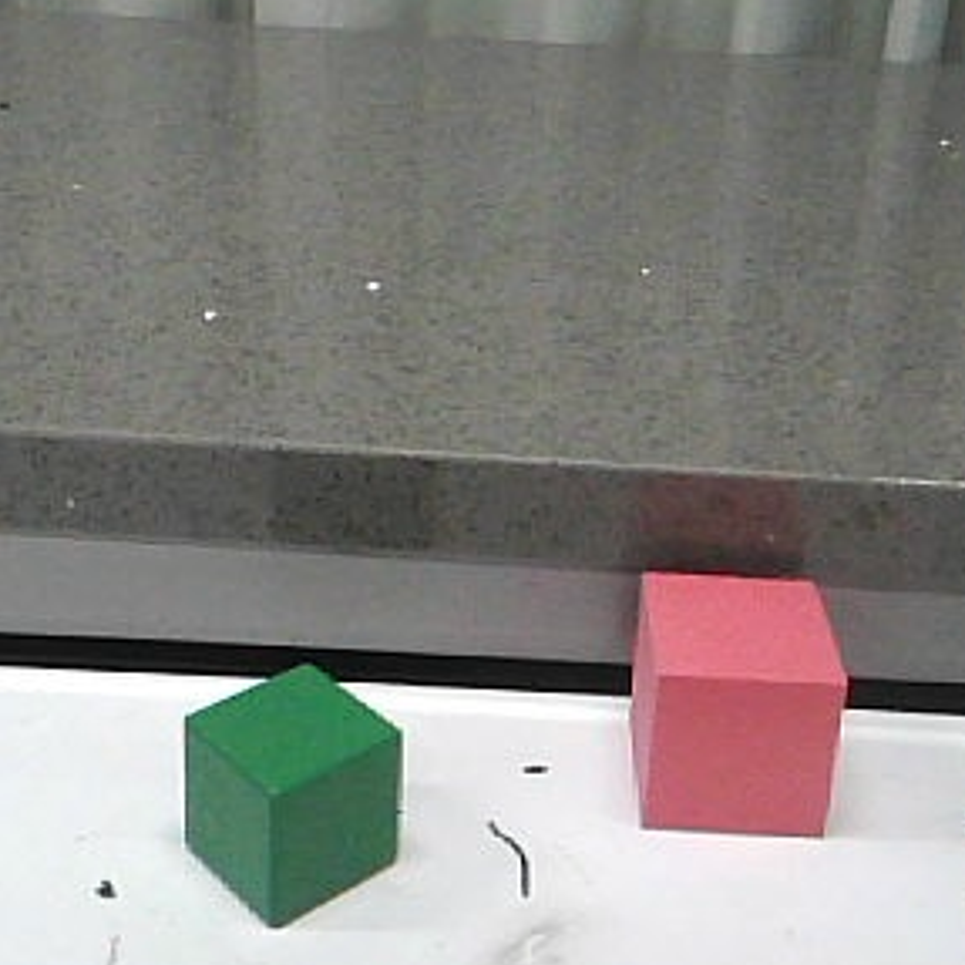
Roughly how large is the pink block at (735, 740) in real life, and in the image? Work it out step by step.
True span: about 8.0 cm
Edges: (731, 828), (745, 580)
Span in the image = sqrt((745 - 731)^2 + (828 - 580)^2) = 248 px
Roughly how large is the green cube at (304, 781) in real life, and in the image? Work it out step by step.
True span: about 7.5 cm
Edges: (190, 846), (395, 730)
Span in the image = sqrt((395 - 190)^2 + (846 - 730)^2) = 236 px
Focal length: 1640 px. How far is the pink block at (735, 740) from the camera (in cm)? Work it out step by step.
Depth = focal length * true span / span in the image = 1640 * 8.0 / 248 = 52.9 cm
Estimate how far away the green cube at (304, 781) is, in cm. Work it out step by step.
Depth = focal length * true span / span in the image = 1640 * 7.5 / 236 = 52.1 cm
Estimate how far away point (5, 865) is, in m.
0.506
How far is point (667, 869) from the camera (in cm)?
52.0
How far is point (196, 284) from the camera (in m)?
0.694
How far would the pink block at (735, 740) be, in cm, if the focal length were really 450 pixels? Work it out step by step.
Depth = focal length * true span / span in the image = 450 * 8.0 / 248 = 14.5 cm
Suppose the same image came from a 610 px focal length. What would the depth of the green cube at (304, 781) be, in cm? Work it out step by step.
Depth = focal length * true span / span in the image = 610 * 7.5 / 236 = 19.4 cm
